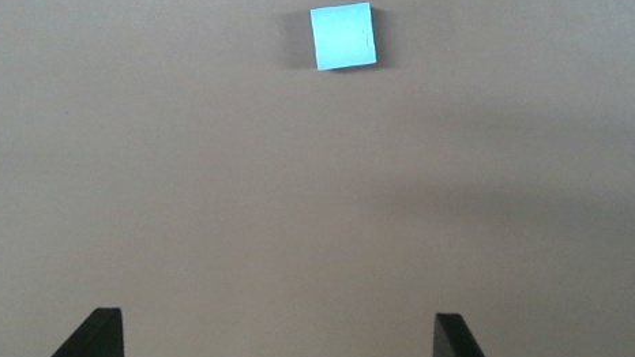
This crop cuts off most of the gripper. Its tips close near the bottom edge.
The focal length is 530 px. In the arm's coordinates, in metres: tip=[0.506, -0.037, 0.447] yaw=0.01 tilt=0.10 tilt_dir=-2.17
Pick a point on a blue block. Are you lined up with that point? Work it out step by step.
Blue block: at (342, 27)
Where the gripper would land: (325, 132)
Error right in the image ≈ 0.021 m
Error up in the image ≈ 0.114 m
Image right, in the arm's axes = (cos(yaw), sin(yaw)) = (cos(0.01), sin(0.01)) = (1.000, 0.010)
Image up, in the arm's axes = (-sin(yaw), cos(yaw)) = (-0.010, 1.000)
Move = error right · image right + error up · image up = 0.021 · (1.000, 0.010) + 0.114 · (-0.010, 1.000) = (0.020, 0.114) m
New position = tip + move = (0.506, -0.037) + (0.020, 0.114) = (0.526, 0.077) m
Distance to move = √(0.020² + 0.114²) = 0.116 m
Lined up (within 0.02 m)? 0.116 ≥ 0.02, so no
